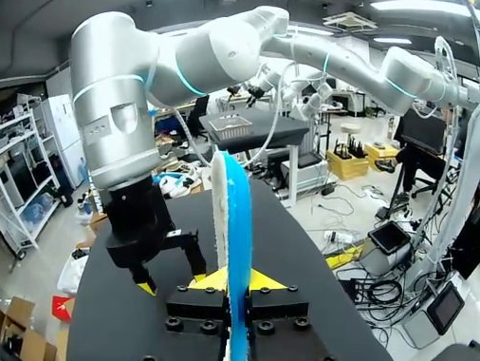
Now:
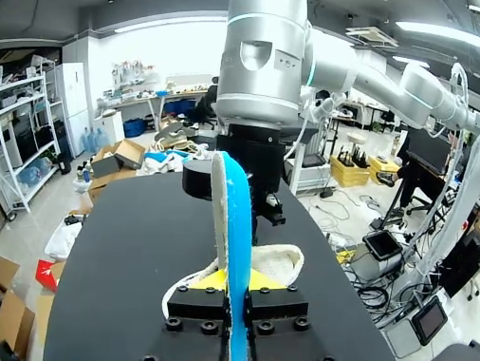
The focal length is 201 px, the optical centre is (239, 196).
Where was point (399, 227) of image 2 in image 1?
[405, 215]
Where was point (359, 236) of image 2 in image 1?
[365, 230]
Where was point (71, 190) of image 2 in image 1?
[75, 223]
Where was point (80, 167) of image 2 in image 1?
[80, 200]
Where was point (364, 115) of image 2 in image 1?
[355, 102]
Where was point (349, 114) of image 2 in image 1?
[339, 105]
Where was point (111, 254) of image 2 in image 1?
[113, 293]
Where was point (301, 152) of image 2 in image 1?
[294, 154]
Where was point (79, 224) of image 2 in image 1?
[86, 257]
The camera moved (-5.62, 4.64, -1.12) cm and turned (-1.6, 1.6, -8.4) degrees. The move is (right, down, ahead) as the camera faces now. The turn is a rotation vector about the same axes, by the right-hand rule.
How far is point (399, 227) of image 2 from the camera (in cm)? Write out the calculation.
Match in image 1: (405, 215)
Lens distortion: too large to triangulate
Depth by eye ≈ 106.4 cm
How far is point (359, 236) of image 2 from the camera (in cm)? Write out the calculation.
Match in image 1: (365, 230)
Lens distortion: too large to triangulate
Depth by eye ≈ 152.7 cm
